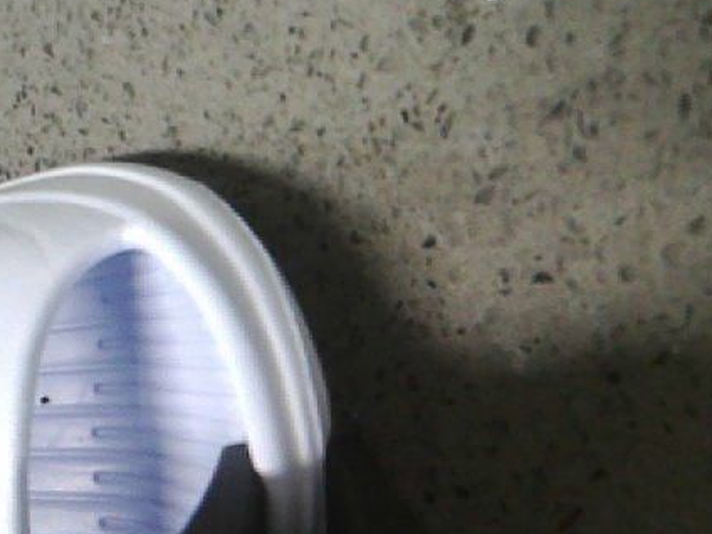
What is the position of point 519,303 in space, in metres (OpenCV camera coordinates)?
(0.026, 0.006, 0.132)

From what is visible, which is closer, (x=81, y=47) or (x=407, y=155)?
(x=407, y=155)

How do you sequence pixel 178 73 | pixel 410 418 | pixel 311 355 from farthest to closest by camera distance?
pixel 178 73
pixel 410 418
pixel 311 355

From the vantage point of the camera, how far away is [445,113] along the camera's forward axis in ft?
0.455

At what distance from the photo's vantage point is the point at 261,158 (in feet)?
0.511

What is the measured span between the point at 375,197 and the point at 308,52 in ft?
0.100

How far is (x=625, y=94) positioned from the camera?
126 mm

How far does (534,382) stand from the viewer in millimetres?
131

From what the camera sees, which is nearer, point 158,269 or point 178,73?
point 158,269

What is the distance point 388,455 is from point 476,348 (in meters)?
0.025

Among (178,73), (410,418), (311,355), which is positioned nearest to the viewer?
(311,355)

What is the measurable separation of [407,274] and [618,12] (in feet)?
0.168

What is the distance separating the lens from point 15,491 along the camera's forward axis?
0.115 metres

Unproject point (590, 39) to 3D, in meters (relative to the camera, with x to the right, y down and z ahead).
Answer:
(0.035, -0.034, 0.128)

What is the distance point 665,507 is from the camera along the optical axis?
0.399 ft

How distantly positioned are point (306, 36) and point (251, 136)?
0.070 feet

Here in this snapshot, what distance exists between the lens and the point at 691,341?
0.121 meters

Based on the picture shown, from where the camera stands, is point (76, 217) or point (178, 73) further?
point (178, 73)

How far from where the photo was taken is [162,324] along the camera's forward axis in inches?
5.69

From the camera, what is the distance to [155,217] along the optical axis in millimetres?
128

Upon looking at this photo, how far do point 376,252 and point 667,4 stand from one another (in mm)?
58

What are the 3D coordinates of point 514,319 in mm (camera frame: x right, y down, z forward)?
(25, 8, 132)
